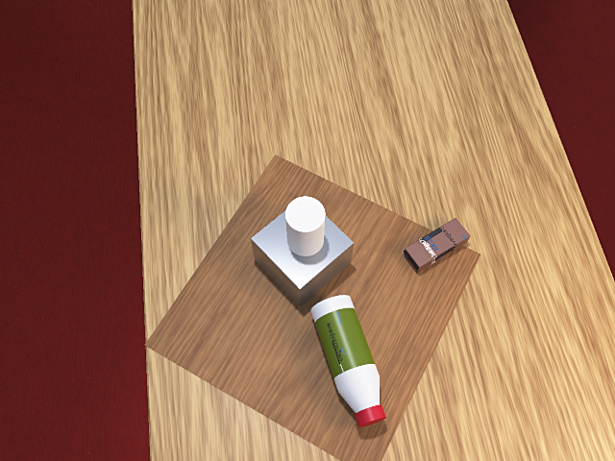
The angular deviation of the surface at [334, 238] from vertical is 90 deg.
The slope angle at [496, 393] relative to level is 0 deg.
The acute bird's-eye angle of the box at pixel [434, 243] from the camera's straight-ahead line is 58 deg.
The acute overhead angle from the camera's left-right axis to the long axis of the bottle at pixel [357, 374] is 72 deg.
